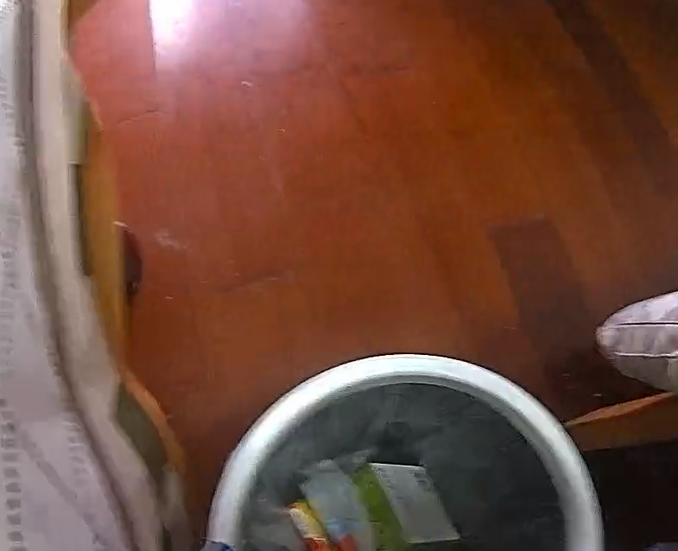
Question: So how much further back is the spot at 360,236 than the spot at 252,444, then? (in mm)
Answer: 356 millimetres

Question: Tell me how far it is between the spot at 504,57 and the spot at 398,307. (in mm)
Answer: 489 millimetres

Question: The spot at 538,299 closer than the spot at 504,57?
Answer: Yes

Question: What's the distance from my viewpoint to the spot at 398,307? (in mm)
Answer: 641 millimetres

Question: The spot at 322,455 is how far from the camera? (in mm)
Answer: 475 millimetres

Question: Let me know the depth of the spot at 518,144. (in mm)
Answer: 755 millimetres

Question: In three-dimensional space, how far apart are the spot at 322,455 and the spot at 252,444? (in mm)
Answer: 180 millimetres

